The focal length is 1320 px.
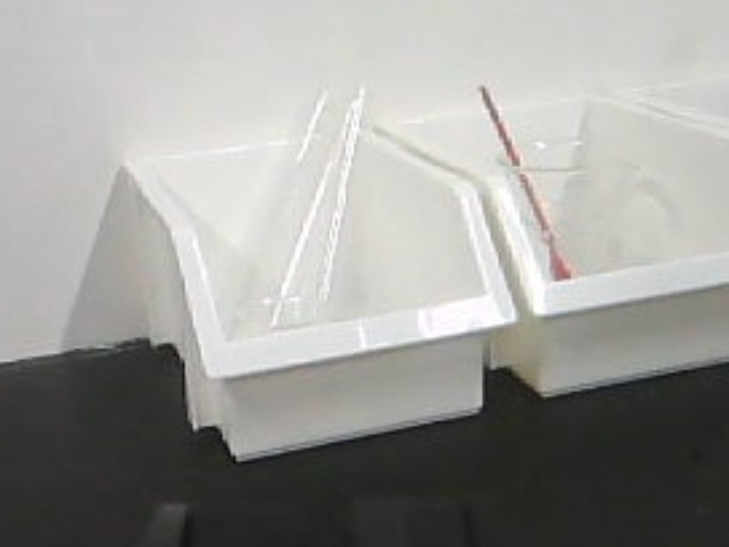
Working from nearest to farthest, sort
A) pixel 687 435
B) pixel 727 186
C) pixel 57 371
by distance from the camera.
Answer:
pixel 687 435, pixel 727 186, pixel 57 371

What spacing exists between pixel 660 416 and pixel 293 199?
0.890 feet

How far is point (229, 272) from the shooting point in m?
0.799

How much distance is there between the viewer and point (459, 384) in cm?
65.5

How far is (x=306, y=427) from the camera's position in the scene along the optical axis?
635mm

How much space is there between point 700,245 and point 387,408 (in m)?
0.211

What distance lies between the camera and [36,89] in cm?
76.1

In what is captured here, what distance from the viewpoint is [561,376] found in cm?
67.4

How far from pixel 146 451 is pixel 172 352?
0.138m

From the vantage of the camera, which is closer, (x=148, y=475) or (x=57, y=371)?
(x=148, y=475)

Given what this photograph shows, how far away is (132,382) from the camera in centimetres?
74.4

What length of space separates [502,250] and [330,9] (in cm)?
22.2

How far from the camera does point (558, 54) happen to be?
0.858 meters

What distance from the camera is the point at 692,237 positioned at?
739mm

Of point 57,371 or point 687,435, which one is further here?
point 57,371

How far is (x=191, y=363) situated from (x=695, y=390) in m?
0.253

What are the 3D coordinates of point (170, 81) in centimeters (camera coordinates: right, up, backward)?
(-11.6, 11.4, -78.4)

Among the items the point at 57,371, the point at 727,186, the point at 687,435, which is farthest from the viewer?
the point at 57,371

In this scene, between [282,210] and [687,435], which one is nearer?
[687,435]

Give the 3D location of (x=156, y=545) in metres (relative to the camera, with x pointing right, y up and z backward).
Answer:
(-0.017, -0.022, -0.109)

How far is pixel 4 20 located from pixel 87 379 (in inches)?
8.27

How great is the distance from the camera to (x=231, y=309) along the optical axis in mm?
771

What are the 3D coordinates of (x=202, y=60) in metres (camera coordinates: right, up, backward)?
(-0.097, 0.128, -0.787)
